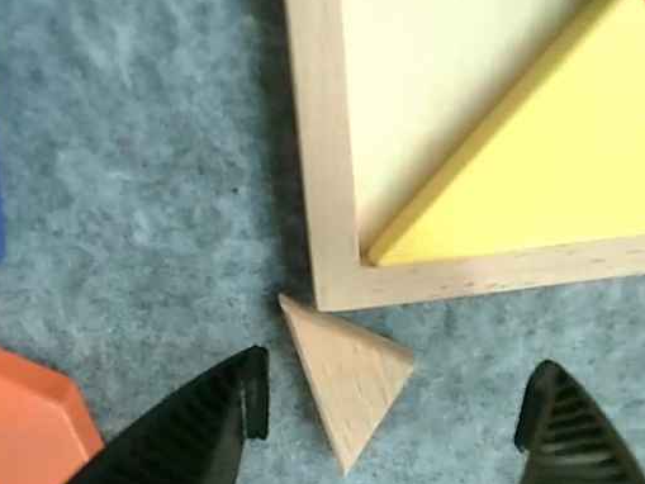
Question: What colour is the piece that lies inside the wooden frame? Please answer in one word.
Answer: Yellow

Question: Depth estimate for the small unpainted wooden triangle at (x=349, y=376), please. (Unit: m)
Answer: The z-distance from the camera to the small unpainted wooden triangle at (x=349, y=376) is 0.127m.

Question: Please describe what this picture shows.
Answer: Two black gripper fingers are positioned on either side of a plain wooden triangular piece on a grey surface, near a wooden tray holding a yellow piece, with part of an orange piece at the lower left.

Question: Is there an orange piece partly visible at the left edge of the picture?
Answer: Yes, there is.

